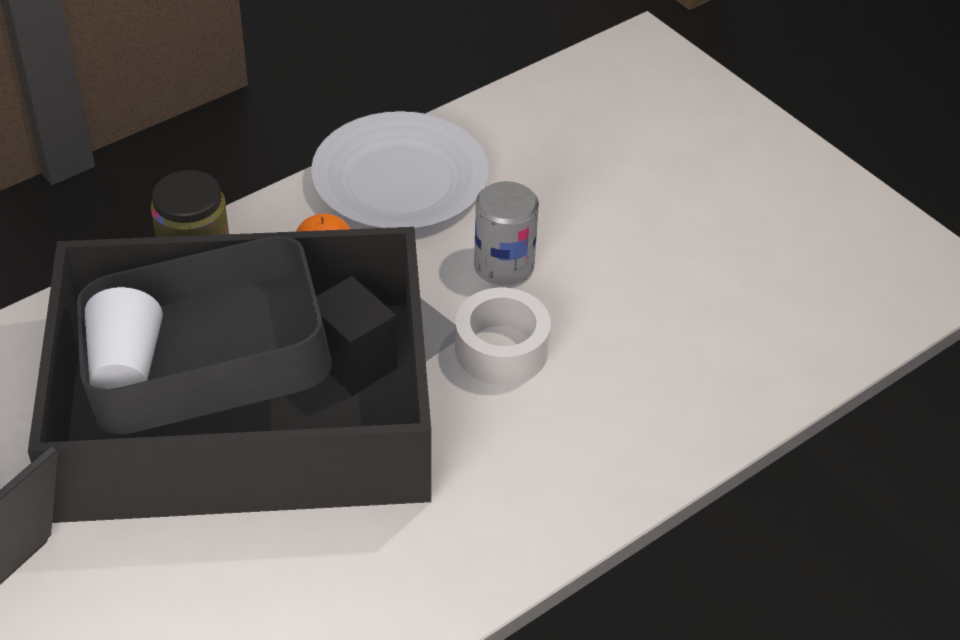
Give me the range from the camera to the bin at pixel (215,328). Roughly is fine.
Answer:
1.7 m.
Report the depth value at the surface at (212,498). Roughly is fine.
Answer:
1.6 m.
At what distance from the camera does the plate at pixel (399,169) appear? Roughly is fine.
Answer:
2.0 m.
